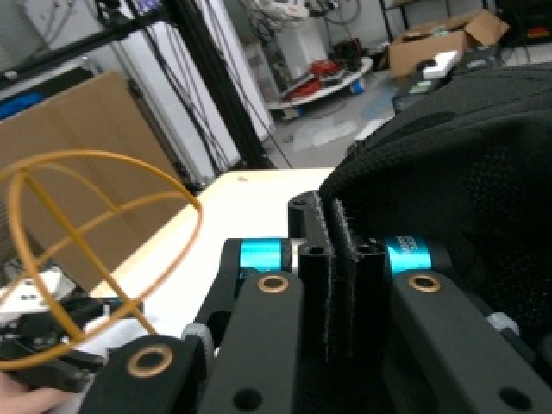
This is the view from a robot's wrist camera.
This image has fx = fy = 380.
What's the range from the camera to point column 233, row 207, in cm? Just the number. 65.2
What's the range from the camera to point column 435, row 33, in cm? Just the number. 240.4
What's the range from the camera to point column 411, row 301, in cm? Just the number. 6.6
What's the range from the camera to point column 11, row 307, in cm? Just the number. 34.4
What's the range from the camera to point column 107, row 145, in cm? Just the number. 182.9
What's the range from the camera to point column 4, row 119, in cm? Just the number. 156.1
